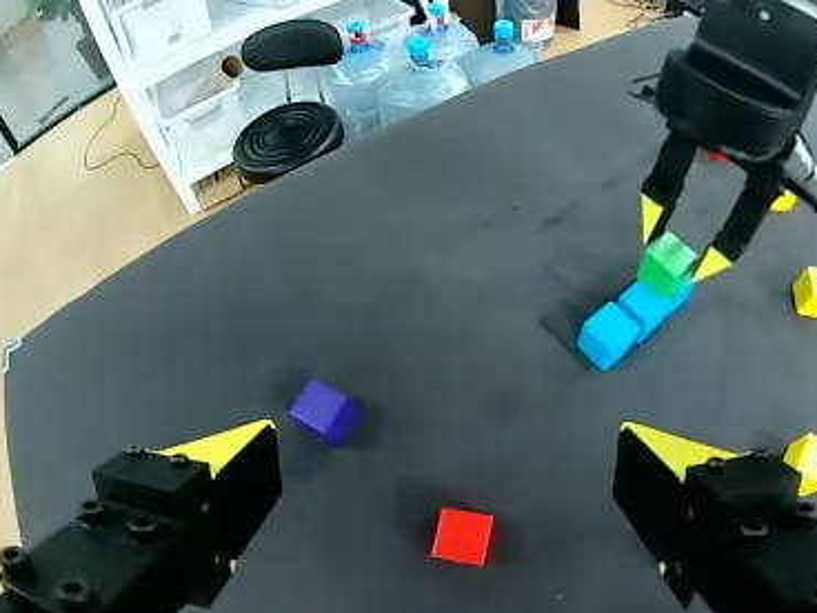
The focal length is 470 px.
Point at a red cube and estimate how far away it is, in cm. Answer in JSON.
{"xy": [460, 538], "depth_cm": 22.5}
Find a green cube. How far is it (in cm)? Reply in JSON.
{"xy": [669, 258], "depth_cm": 29.4}
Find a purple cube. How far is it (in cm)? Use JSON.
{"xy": [323, 409], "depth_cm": 27.8}
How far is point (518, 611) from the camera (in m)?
0.216
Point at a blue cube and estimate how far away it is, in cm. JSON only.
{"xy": [609, 336], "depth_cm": 29.6}
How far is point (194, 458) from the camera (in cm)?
8.0
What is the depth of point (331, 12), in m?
1.546
